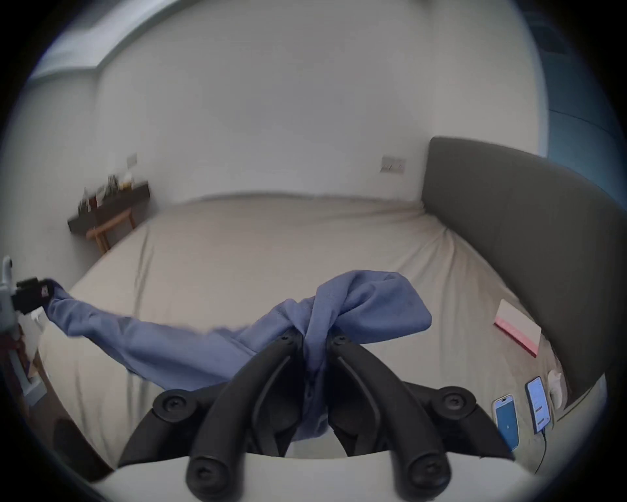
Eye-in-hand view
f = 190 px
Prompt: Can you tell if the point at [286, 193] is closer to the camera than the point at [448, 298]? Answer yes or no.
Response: no

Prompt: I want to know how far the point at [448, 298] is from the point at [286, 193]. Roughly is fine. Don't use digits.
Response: one thousand one hundred forty-seven millimetres

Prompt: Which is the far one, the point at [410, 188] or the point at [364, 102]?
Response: the point at [410, 188]

